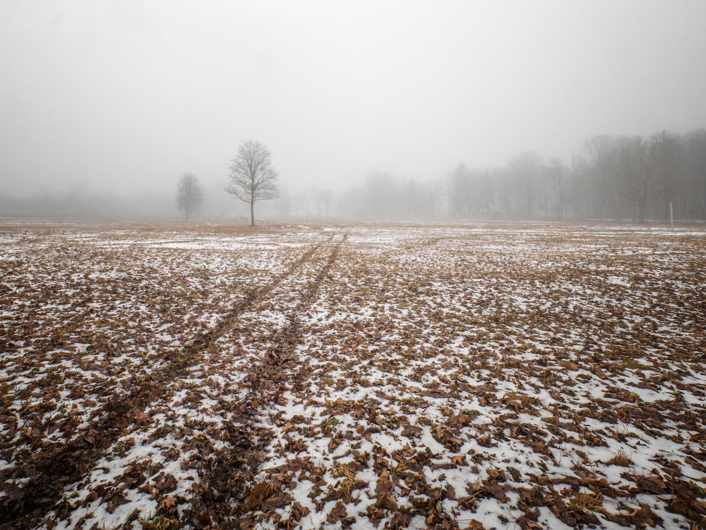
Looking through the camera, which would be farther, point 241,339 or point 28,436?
point 241,339

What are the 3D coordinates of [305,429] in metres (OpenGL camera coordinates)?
(-0.66, -2.25, -4.11)

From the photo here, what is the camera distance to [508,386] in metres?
5.27

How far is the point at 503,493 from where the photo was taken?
3.23 m

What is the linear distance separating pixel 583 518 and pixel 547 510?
11.8 inches

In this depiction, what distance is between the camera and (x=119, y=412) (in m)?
4.28

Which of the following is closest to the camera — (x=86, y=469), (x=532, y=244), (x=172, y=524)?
(x=172, y=524)

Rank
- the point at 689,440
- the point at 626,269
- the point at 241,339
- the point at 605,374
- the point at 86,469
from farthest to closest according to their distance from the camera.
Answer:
the point at 626,269 > the point at 241,339 > the point at 605,374 > the point at 689,440 > the point at 86,469

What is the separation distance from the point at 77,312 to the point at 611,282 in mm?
17804

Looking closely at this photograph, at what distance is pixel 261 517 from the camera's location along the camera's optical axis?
2.90 meters

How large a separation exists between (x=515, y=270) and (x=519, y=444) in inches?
470

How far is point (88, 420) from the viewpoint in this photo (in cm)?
410

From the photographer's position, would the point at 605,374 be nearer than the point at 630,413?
No

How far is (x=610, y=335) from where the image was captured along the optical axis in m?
7.35

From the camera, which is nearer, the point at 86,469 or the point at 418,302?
the point at 86,469

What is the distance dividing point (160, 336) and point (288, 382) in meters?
3.66

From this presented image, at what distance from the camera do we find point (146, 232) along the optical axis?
31528 mm

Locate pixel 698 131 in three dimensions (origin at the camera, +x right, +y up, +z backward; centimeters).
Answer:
(6657, 2569, -6017)

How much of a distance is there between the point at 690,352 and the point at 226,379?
30.4ft

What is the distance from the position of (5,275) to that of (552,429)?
55.3 feet

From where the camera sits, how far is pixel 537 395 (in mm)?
4993

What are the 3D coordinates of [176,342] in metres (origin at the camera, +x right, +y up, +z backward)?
(-3.93, -1.72, -6.59)

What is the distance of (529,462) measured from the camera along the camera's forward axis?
3.62m
